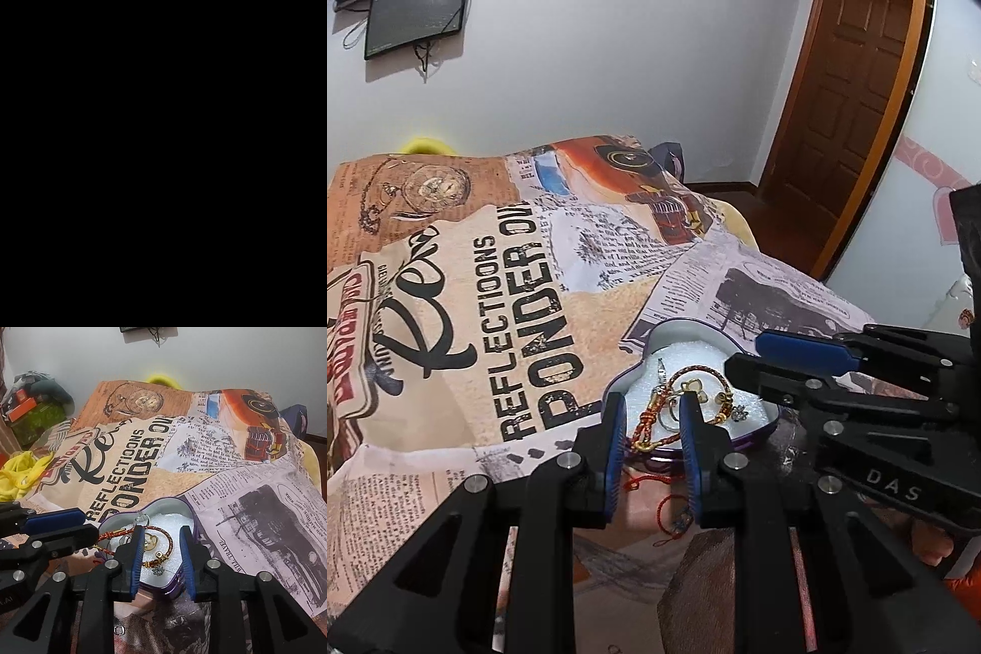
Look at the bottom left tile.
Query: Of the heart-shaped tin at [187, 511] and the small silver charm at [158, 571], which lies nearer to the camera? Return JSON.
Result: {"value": "small silver charm"}
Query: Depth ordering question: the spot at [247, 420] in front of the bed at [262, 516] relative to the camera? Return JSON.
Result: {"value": false}
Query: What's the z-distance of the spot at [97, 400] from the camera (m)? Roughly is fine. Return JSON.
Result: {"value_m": 0.56}
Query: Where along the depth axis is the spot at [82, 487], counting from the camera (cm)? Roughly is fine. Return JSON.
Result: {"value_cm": 26}
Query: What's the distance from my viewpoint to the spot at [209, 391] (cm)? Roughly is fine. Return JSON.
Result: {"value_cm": 68}
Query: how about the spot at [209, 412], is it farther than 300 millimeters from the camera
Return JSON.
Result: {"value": true}
